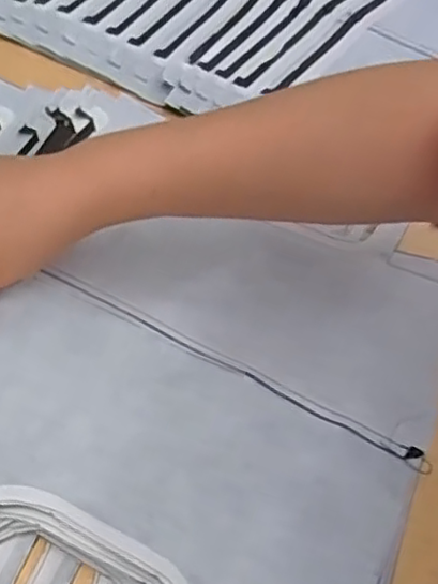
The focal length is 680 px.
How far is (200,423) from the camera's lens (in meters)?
0.372

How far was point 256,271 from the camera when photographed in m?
0.453

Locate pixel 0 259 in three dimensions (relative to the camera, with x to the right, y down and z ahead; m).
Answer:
(-0.120, -0.017, 0.363)

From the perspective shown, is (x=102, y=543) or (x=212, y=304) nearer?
(x=102, y=543)

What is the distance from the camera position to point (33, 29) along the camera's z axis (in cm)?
60.2

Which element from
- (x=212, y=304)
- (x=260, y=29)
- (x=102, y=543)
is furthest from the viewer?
(x=260, y=29)

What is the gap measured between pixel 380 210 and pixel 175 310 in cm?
12.7

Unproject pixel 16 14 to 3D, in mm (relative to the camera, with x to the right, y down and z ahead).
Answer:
(-182, -246, 614)

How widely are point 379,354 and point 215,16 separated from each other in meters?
0.368

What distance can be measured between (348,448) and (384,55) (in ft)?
1.269

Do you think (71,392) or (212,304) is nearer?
(71,392)

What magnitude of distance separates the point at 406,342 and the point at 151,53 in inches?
13.07

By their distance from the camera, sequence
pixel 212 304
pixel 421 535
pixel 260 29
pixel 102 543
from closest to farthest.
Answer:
pixel 102 543
pixel 421 535
pixel 212 304
pixel 260 29

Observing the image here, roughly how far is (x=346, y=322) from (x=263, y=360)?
6.8 centimetres

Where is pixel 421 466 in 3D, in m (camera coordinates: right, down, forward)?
(0.106, 0.095, 0.381)

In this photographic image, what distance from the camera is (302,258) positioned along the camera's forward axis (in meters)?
0.468

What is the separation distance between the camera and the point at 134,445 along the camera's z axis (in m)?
0.359

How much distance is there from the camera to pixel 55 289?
395mm

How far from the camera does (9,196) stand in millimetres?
363

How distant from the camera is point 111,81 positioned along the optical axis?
1.905 ft

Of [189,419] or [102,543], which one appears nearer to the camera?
[102,543]

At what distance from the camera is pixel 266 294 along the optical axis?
0.443m

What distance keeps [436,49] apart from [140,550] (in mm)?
511
